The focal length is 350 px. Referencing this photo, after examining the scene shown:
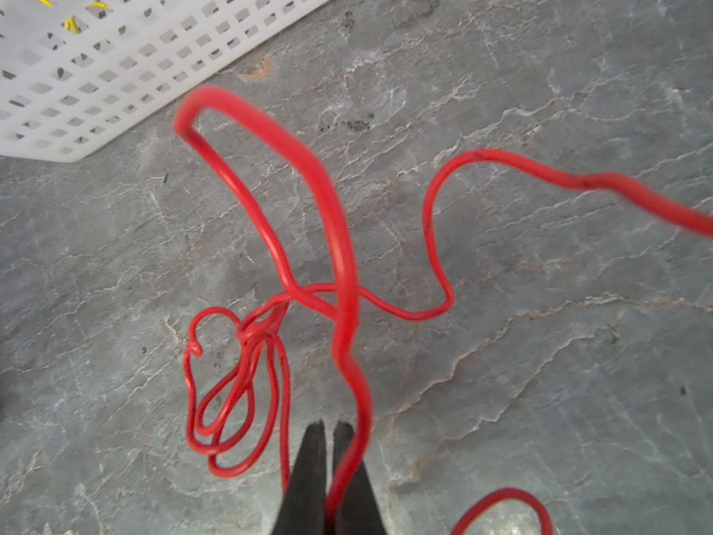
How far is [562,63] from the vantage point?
0.163 metres

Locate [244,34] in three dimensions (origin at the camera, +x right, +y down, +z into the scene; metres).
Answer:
(-0.055, -0.106, 0.159)

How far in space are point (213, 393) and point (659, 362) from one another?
0.183 metres

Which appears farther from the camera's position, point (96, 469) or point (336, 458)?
point (96, 469)

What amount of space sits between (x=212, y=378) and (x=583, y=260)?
17.0cm

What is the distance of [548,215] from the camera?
6.13 inches

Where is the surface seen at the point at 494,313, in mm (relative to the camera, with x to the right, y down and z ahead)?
(57, 17, 154)

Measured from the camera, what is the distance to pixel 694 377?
143mm

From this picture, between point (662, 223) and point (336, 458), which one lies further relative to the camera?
point (662, 223)

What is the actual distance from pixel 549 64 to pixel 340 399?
17.0cm

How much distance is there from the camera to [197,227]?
17.6cm

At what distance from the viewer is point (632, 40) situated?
0.525 ft

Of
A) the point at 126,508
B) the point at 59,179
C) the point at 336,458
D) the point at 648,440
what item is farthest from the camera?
the point at 59,179

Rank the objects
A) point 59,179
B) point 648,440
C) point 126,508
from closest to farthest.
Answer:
point 648,440 → point 126,508 → point 59,179

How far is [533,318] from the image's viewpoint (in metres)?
0.152

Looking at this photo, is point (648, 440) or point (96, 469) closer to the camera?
point (648, 440)

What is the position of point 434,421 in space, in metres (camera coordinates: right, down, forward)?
(0.031, 0.059, 0.152)

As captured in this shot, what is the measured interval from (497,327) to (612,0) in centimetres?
14.9

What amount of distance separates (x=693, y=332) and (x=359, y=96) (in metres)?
0.164

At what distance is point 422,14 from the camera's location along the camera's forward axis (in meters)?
0.175

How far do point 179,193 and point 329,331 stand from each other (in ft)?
0.355

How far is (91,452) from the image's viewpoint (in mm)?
169

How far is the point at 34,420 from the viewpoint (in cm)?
17.6
